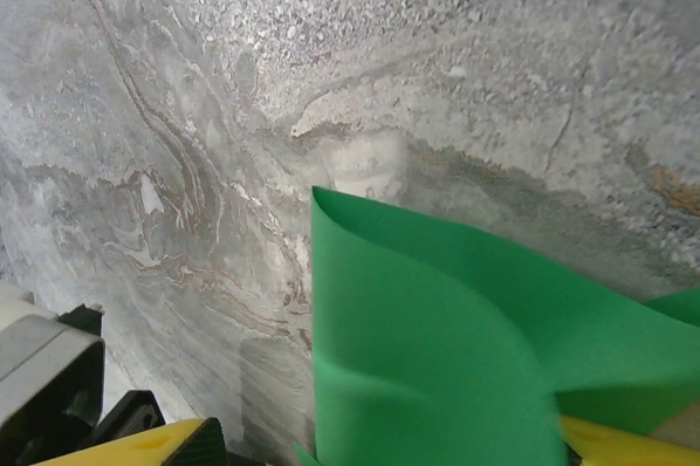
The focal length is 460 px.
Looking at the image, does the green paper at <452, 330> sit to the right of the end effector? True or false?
True.
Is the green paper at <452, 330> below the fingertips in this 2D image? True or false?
False.
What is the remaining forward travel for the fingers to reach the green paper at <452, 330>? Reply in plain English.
I'd say 0.4 inches.
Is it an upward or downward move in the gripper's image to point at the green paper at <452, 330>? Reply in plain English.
Shift up.
